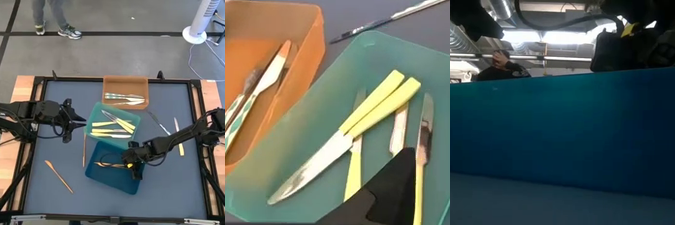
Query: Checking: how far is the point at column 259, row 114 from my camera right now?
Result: 427 millimetres
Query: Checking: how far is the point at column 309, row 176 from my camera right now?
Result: 353 millimetres
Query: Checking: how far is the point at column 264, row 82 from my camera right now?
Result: 456 millimetres
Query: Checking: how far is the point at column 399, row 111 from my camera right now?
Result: 384 millimetres
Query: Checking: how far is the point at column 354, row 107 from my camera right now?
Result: 403 millimetres
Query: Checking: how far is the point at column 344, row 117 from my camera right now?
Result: 398 millimetres
